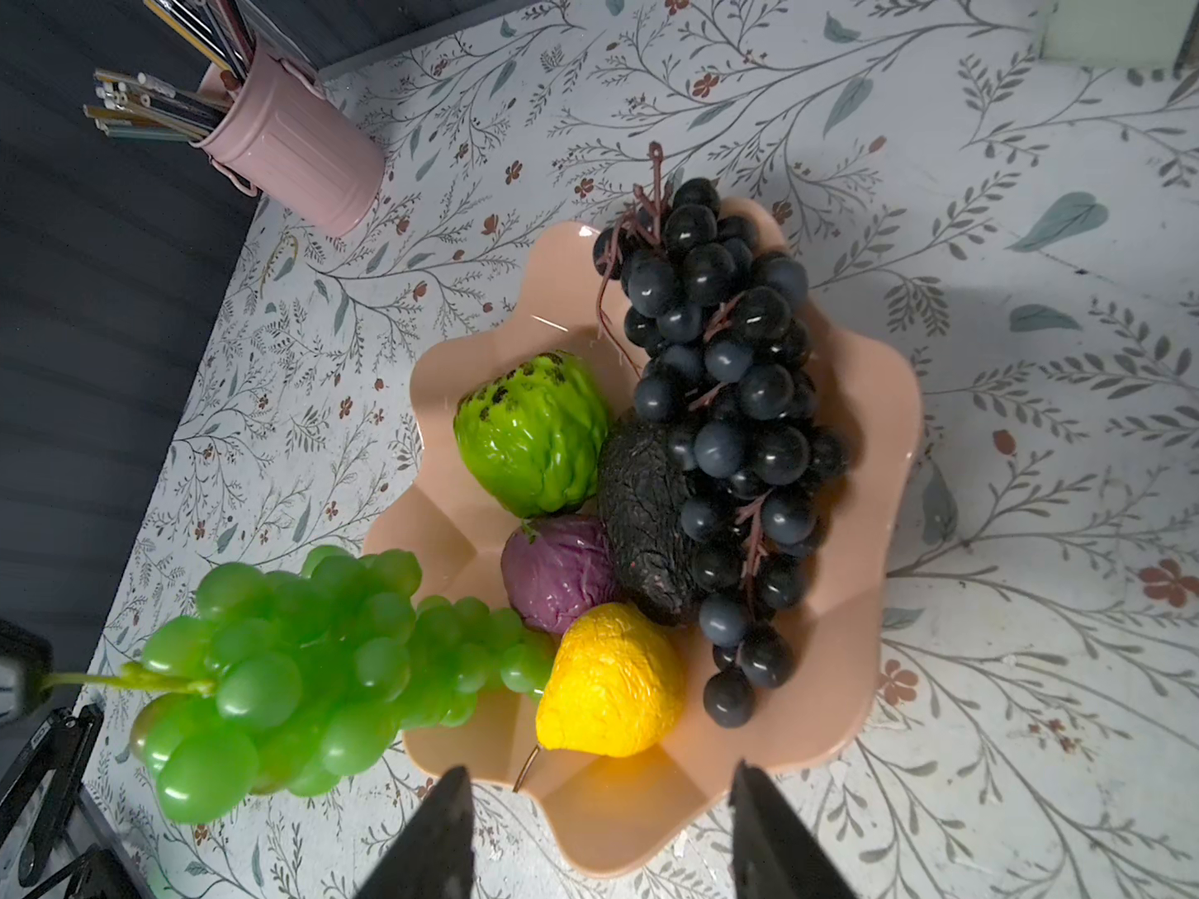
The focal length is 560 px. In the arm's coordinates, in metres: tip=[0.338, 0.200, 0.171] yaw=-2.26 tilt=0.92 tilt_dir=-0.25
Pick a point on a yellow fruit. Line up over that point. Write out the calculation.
Yellow fruit: pixel (610, 707)
Going straight down, the gripper lands at: (801, 742)
Error right in the image: about -0.052 m
Error up in the image: about 0.013 m
Image right, in the arm's axes = (cos(yaw), sin(yaw)) = (cos(-2.26), sin(-2.26)) = (-0.636, -0.772)
Image up, in the arm's axes = (-sin(yaw), cos(yaw)) = (0.772, -0.636)
Move = error right * image right + error up * image up = -0.052 * (-0.636, -0.772) + 0.013 * (0.772, -0.636) = (0.043, 0.032) m
Goal = tip + move = (0.338, 0.200) + (0.043, 0.032) = (0.381, 0.232) m
Length of the move = sqrt(0.043^2 + 0.032^2) = 0.054 m
Lined up before the move (within 0.02 m)? 0.054 >= 0.02, so no
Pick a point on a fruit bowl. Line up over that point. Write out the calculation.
Fruit bowl: pixel (615, 806)
Going straight down, the gripper lands at: (801, 742)
Error right in the image: about -0.057 m
Error up in the image: about -0.019 m
Image right, in the arm's axes = (cos(yaw), sin(yaw)) = (cos(-2.26), sin(-2.26)) = (-0.636, -0.772)
Image up, in the arm's axes = (-sin(yaw), cos(yaw)) = (0.772, -0.636)
Move = error right * image right + error up * image up = -0.057 * (-0.636, -0.772) + (-0.019) * (0.772, -0.636) = (0.022, 0.056) m
Goal = tip + move = (0.338, 0.200) + (0.022, 0.056) = (0.360, 0.256) m
Length of the move = sqrt(0.022^2 + 0.056^2) = 0.060 m
Lined up before the move (within 0.02 m)? 0.060 >= 0.02, so no
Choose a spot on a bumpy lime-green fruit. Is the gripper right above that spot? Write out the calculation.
Bumpy lime-green fruit: pixel (533, 421)
Going straight down, the gripper lands at: (801, 742)
Error right in the image: about -0.082 m
Error up in the image: about 0.119 m
Image right, in the arm's axes = (cos(yaw), sin(yaw)) = (cos(-2.26), sin(-2.26)) = (-0.636, -0.772)
Image up, in the arm's axes = (-sin(yaw), cos(yaw)) = (0.772, -0.636)
Move = error right * image right + error up * image up = -0.082 * (-0.636, -0.772) + 0.119 * (0.772, -0.636) = (0.144, -0.012) m
Goal = tip + move = (0.338, 0.200) + (0.144, -0.012) = (0.482, 0.188) m
Length of the move = sqrt(0.144^2 + (-0.012)^2) = 0.144 m
Lined up (within 0.02 m)? 0.144 >= 0.02, so no
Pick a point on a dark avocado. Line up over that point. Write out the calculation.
Dark avocado: pixel (643, 493)
Going straight down, the gripper lands at: (801, 742)
Error right in the image: about -0.040 m
Error up in the image: about 0.088 m
Image right, in the arm's axes = (cos(yaw), sin(yaw)) = (cos(-2.26), sin(-2.26)) = (-0.636, -0.772)
Image up, in the arm's axes = (-sin(yaw), cos(yaw)) = (0.772, -0.636)
Move = error right * image right + error up * image up = -0.040 * (-0.636, -0.772) + 0.088 * (0.772, -0.636) = (0.093, -0.025) m
Goal = tip + move = (0.338, 0.200) + (0.093, -0.025) = (0.431, 0.175) m
Length of the move = sqrt(0.093^2 + (-0.025)^2) = 0.096 m
Lined up before the move (within 0.02 m)? 0.096 >= 0.02, so no
